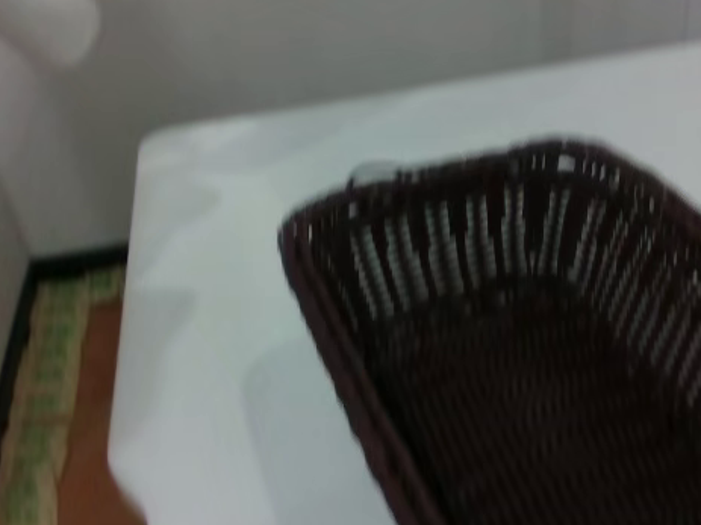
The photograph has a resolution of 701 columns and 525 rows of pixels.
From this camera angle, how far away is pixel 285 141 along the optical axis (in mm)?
760

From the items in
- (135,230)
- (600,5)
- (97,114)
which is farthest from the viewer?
(97,114)

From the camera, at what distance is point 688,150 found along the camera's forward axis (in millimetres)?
670

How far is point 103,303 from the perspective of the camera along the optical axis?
5.854 ft

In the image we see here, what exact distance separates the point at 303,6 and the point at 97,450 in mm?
753

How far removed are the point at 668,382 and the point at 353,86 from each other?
40.46 inches

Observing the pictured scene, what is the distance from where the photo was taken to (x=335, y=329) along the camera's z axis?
16.16 inches

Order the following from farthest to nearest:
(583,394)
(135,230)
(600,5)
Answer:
(600,5)
(135,230)
(583,394)

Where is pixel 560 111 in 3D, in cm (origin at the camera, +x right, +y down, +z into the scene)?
(17.1, -12.3, 74.3)

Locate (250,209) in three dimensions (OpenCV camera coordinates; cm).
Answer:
(-7.3, -3.9, 68.0)

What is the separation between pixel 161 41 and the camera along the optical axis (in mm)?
1514

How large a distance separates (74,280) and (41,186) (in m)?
0.21

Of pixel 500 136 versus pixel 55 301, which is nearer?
pixel 500 136

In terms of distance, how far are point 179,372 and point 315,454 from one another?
11.1cm

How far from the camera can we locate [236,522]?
44.5 cm

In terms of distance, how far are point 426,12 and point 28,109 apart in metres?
0.74

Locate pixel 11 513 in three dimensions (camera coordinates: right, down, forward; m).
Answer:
(-0.500, 0.372, 1.380)

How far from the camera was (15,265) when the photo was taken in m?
1.75

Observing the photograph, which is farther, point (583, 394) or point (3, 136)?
point (3, 136)

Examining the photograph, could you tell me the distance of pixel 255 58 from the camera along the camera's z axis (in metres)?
1.46

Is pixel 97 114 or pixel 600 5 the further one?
pixel 97 114

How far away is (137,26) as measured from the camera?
1507mm
